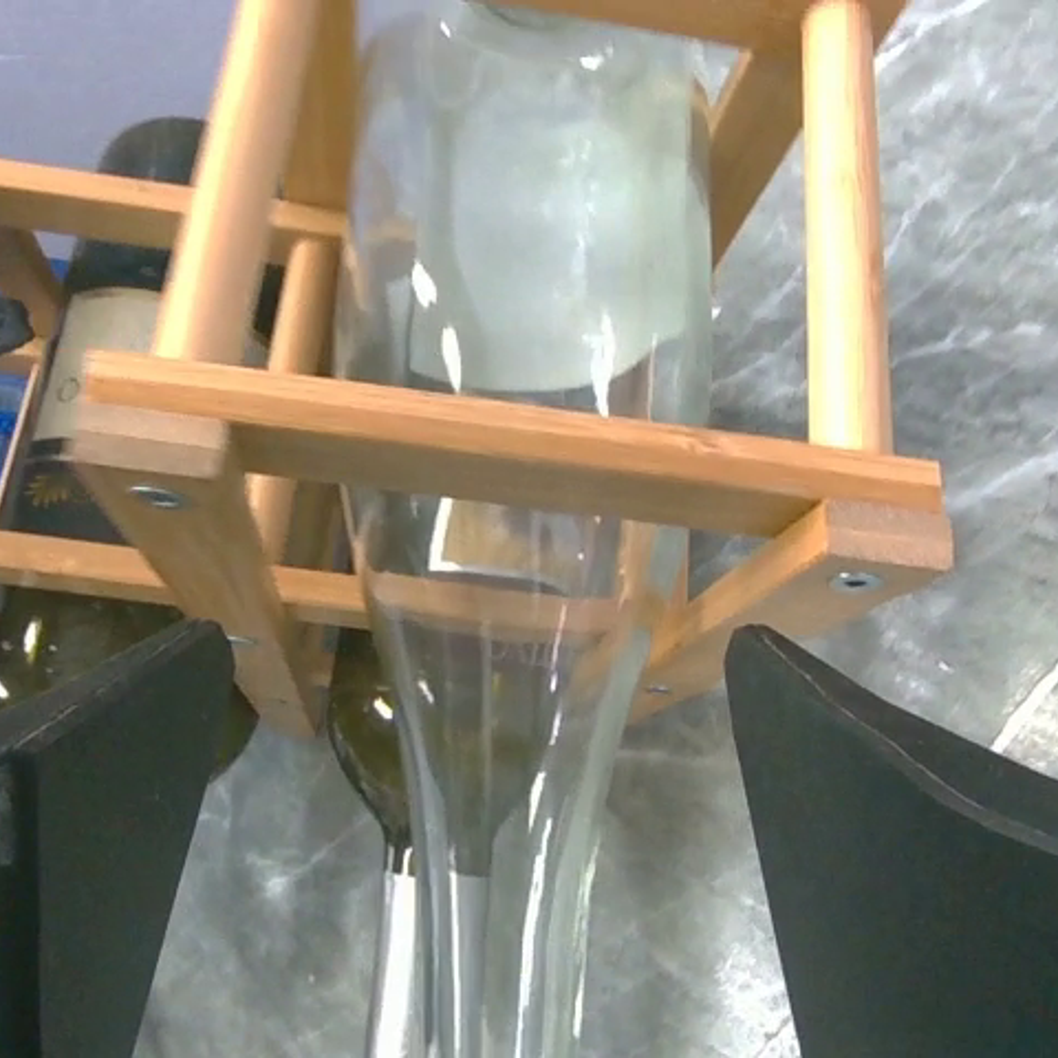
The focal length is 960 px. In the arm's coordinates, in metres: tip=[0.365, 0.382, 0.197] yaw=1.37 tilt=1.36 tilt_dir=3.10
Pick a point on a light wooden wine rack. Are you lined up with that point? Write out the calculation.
Light wooden wine rack: at (221, 446)
Where the gripper would land if it went straight down: (868, 800)
Offset right in the image ≈ -0.008 m
Offset up in the image ≈ 0.019 m
Image right, in the arm's axes = (cos(yaw), sin(yaw)) = (cos(1.37), sin(1.37)) = (0.199, 0.980)
Image up, in the arm's axes = (-sin(yaw), cos(yaw)) = (-0.980, 0.199)
Move = offset right · image right + offset up · image up = -0.008 · (0.199, 0.980) + 0.019 · (-0.980, 0.199) = (-0.020, -0.004) m
Target = tip + move = (0.365, 0.382) + (-0.020, -0.004) = (0.345, 0.378) m
Length of the move = √((-0.020)² + (-0.004)²) = 0.02040 m
Lined up (within 0.02 m)? 0.02040 ≥ 0.02, so no
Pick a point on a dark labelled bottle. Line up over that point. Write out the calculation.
Dark labelled bottle: at (40, 633)
Where the gripper would land if it went straight down: (868, 800)
Offset right in the image ≈ -0.163 m
Offset up in the image ≈ 0.037 m
Image right, in the arm's axes = (cos(yaw), sin(yaw)) = (cos(1.37), sin(1.37)) = (0.199, 0.980)
Image up, in the arm's axes = (-sin(yaw), cos(yaw)) = (-0.980, 0.199)
Move = offset right · image right + offset up · image up = -0.163 · (0.199, 0.980) + 0.037 · (-0.980, 0.199) = (-0.069, -0.152) m
Target = tip + move = (0.365, 0.382) + (-0.069, -0.152) = (0.296, 0.230) m
Length of the move = √((-0.069)² + (-0.152)²) = 0.167 m
Lined up to begin with (within 0.02 m)? 0.167 ≥ 0.02, so no
